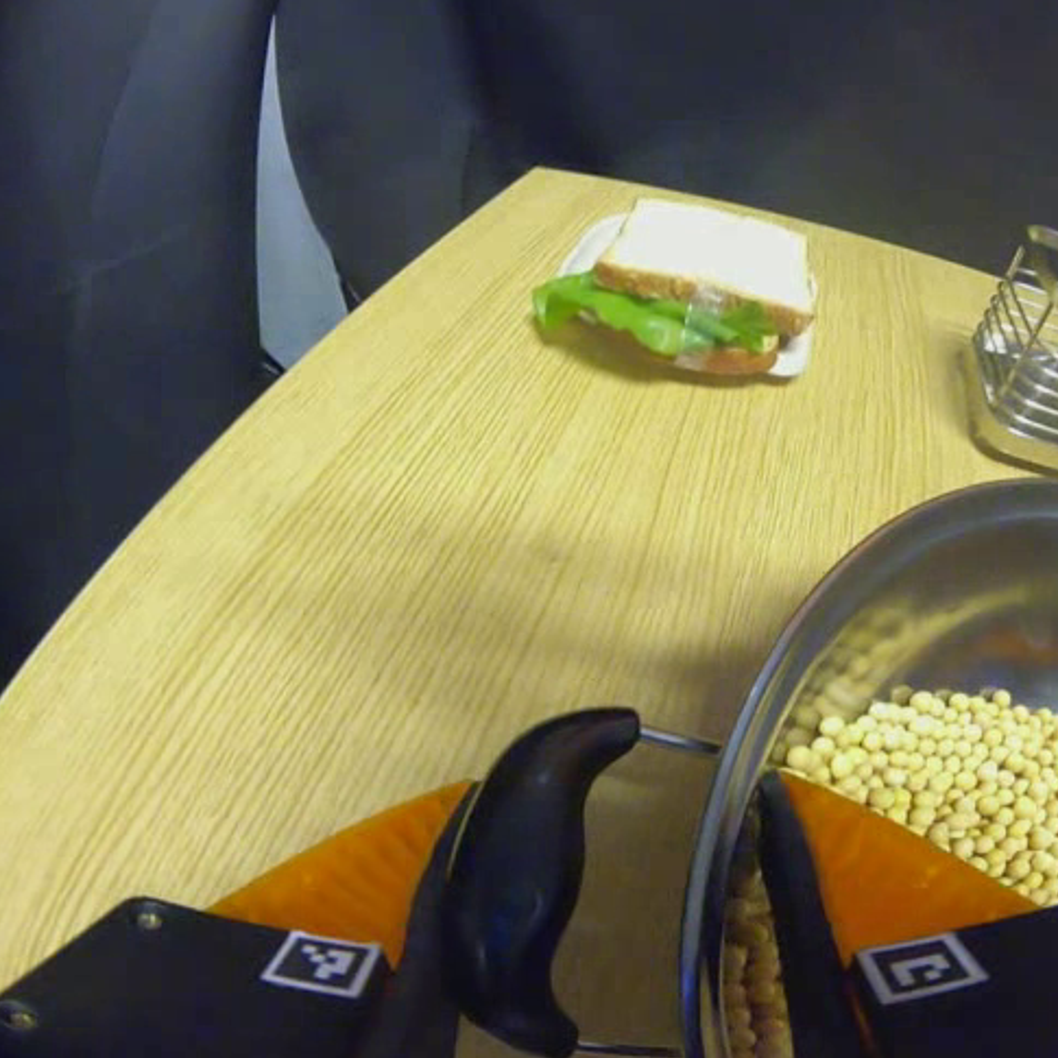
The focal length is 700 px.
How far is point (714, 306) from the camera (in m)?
0.309
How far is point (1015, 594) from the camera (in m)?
0.189
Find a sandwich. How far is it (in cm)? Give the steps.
Location: (696, 284)
Endpoints: (597, 259), (809, 317)
Apparent span = √((809 − 597)² + (317 − 259)²) = 220 px
True span ≈ 10.3 cm
Depth = focal length × true span / apparent span = 700 × 10.3 / 220 = 32.8 cm
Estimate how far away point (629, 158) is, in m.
0.581
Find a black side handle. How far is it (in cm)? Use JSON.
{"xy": [522, 830], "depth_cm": 10.8}
